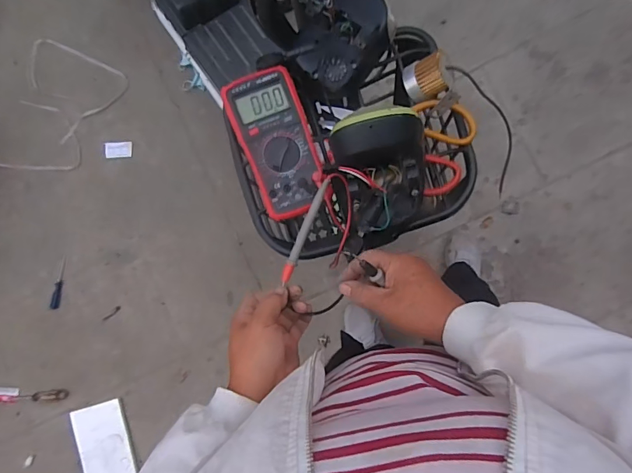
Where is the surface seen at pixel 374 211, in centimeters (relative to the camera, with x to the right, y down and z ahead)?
(7.2, -3.0, 53.3)

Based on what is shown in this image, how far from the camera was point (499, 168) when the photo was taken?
130.0cm

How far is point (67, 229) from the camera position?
4.679 ft

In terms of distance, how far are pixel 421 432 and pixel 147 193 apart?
1387 mm

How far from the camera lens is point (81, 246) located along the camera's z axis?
1468mm

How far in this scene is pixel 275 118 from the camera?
0.55 meters

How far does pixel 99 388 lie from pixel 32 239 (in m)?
0.53

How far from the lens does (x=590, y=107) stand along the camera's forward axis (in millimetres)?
1241

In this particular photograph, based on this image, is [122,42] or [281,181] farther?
[122,42]

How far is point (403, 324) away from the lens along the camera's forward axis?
0.39 metres

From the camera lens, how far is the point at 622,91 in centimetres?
129.8

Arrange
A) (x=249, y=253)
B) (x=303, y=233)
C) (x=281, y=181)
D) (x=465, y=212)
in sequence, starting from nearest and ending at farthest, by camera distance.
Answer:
(x=303, y=233) < (x=281, y=181) < (x=465, y=212) < (x=249, y=253)

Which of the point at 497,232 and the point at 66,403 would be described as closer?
the point at 497,232

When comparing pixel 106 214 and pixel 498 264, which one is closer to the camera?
pixel 498 264

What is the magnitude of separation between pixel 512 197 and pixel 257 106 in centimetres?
98.2

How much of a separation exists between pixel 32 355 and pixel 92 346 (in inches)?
10.26

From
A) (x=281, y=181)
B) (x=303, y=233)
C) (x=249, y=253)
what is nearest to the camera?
(x=303, y=233)

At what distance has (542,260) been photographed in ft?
4.10

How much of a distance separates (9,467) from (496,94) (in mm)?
1976

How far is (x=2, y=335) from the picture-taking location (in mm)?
1467

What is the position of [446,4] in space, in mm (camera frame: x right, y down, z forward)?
(406, -720, 1353)

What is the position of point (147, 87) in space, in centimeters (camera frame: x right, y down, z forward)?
(-57.6, -50.8, 148.8)

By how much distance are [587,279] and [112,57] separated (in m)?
1.66
